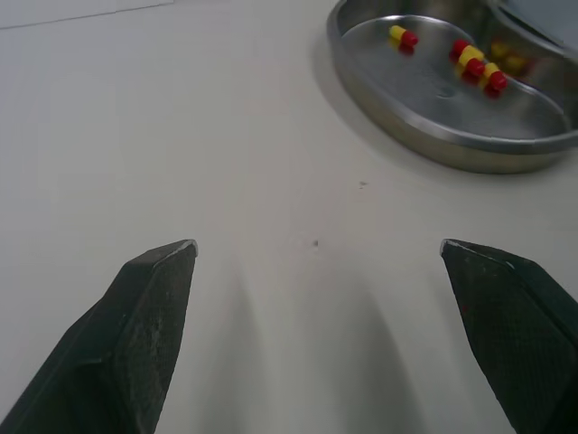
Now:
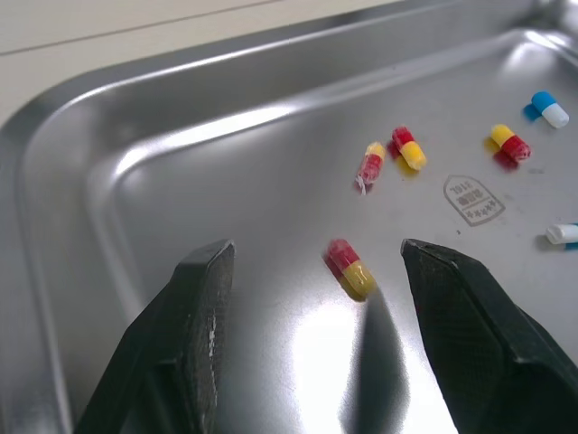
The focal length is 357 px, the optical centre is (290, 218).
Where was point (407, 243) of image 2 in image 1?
on the gripper
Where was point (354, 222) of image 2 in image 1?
out of view
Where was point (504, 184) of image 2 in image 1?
out of view
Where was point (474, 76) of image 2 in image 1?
out of view
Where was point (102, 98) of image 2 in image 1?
out of view
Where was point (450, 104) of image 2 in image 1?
out of view
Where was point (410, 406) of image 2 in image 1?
out of view
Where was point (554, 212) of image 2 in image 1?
out of view
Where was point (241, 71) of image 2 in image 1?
out of view
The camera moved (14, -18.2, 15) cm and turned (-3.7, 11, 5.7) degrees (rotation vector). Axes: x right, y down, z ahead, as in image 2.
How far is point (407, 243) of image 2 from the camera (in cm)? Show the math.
Match in image 1: it moves with the camera, so can't triangulate
Depth ≈ 10.8 cm
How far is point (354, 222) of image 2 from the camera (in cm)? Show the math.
Match in image 1: out of view, so can't triangulate
Depth ≈ 13.4 cm
